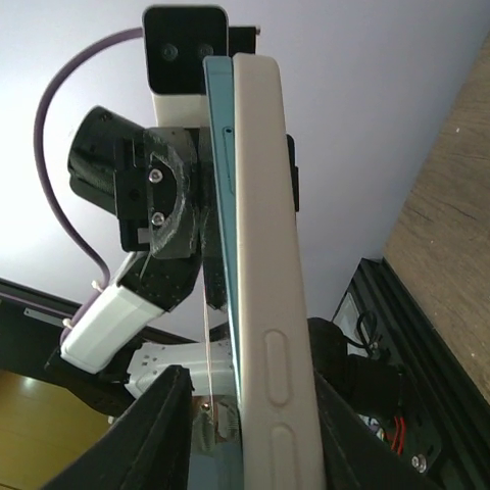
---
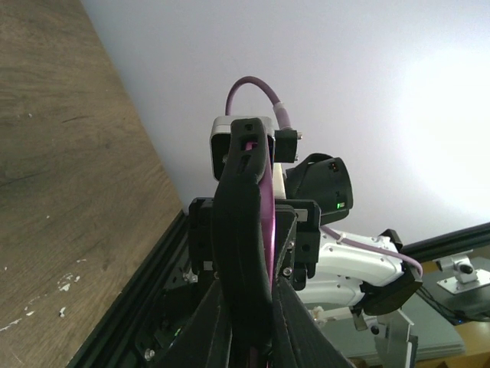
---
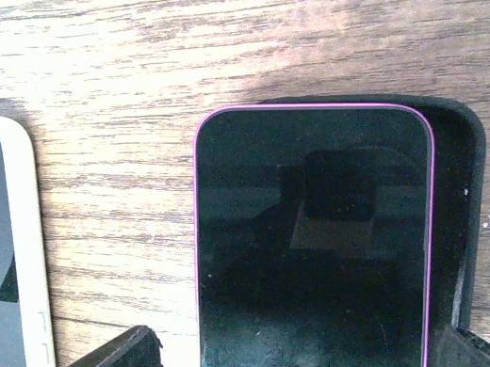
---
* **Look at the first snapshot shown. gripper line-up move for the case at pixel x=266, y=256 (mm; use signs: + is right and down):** +6, -33
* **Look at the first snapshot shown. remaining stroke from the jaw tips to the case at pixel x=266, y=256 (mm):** 6
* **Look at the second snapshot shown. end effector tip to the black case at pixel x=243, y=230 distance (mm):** 38
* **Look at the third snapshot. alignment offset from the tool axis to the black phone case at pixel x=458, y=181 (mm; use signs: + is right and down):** +46, -36
